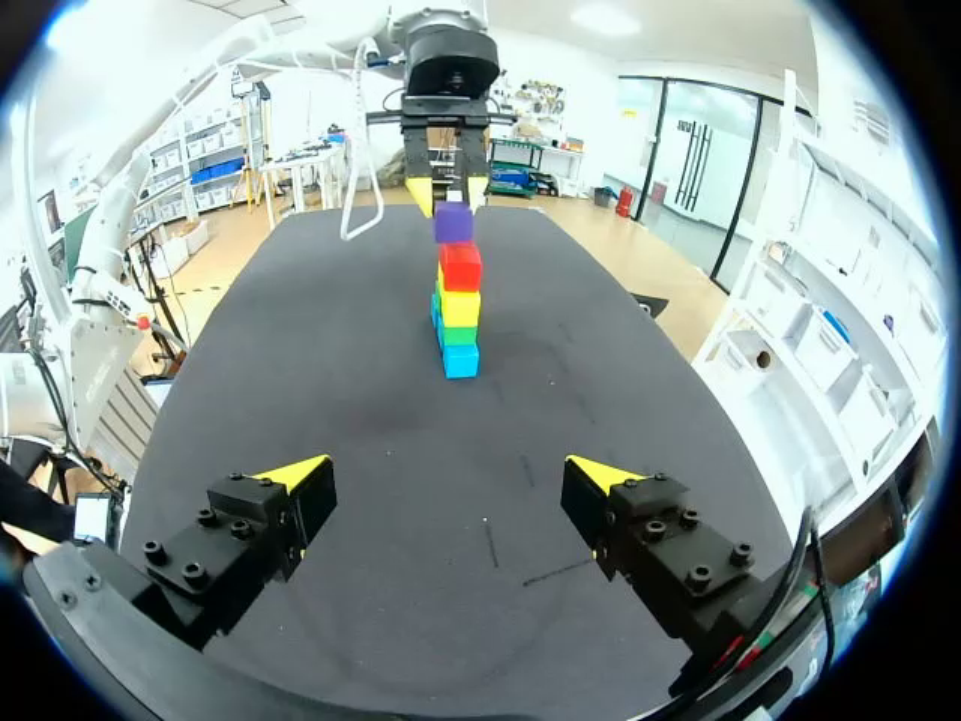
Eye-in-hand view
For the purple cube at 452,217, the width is 3.1 cm.
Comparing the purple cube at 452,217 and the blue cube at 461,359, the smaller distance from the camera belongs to the purple cube.
